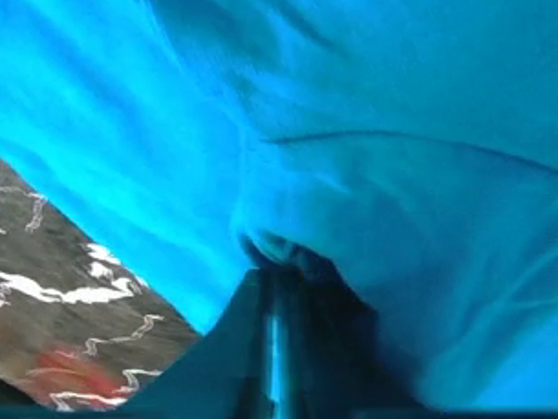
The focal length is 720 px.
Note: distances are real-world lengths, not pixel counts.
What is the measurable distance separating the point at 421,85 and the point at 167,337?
12.7 centimetres

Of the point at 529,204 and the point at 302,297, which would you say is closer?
the point at 529,204

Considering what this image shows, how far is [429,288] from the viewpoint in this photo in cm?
12.2

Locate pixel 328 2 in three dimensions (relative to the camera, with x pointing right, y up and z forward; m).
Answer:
(0.007, 0.027, 0.093)

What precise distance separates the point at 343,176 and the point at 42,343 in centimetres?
15.3

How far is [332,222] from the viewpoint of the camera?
4.81 inches

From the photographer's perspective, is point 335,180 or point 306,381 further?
point 335,180

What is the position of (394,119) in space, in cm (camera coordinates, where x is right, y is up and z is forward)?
(1.7, 1.3, 10.2)

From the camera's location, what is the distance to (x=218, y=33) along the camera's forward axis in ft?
0.342

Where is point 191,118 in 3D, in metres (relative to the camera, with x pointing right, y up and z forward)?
(-0.015, 0.016, 0.122)

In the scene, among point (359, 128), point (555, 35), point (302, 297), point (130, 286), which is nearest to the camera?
point (555, 35)

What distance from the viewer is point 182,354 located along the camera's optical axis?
9.9 centimetres

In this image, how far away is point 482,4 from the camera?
8.6 centimetres

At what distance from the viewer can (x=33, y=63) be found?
0.398 ft

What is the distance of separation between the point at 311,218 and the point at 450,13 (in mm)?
47

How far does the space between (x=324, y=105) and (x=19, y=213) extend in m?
0.099

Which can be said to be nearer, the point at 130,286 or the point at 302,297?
the point at 302,297

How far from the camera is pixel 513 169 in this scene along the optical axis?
0.102 meters

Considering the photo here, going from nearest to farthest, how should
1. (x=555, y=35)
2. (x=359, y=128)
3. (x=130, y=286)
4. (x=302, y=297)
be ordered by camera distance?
(x=555, y=35), (x=359, y=128), (x=302, y=297), (x=130, y=286)

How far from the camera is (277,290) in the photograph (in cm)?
13.3

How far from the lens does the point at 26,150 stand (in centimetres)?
13.9

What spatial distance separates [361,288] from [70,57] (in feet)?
0.209

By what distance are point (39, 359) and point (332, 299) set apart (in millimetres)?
154
